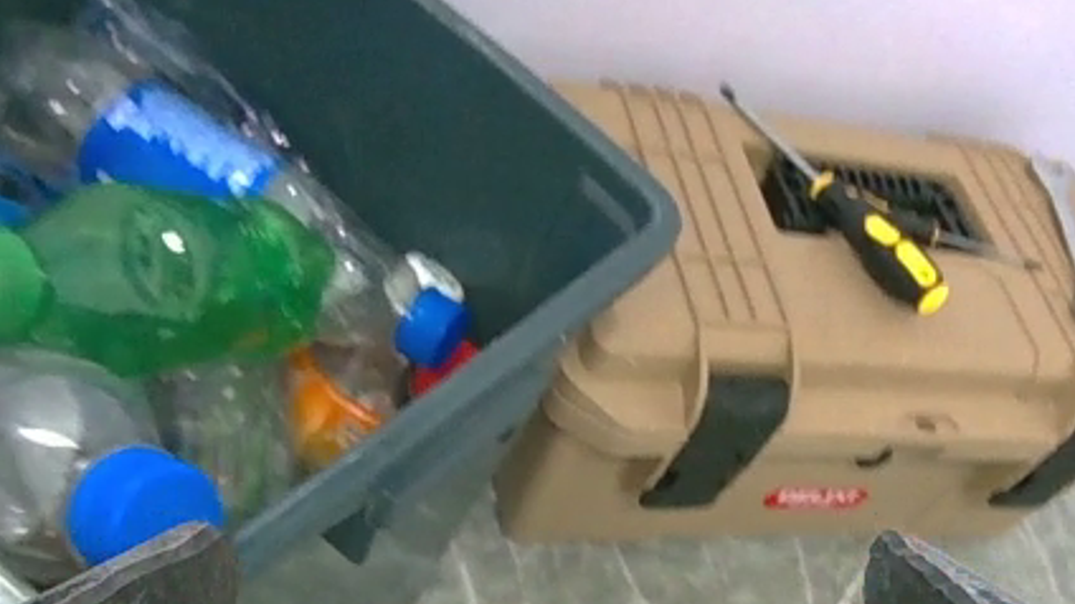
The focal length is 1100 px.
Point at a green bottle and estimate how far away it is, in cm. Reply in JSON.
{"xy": [155, 280], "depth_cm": 32.6}
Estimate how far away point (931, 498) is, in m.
0.753
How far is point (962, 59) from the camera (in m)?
0.744
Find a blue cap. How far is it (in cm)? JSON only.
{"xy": [140, 491], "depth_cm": 24.7}
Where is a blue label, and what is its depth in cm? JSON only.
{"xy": [155, 145], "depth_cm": 44.0}
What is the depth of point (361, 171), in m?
0.482
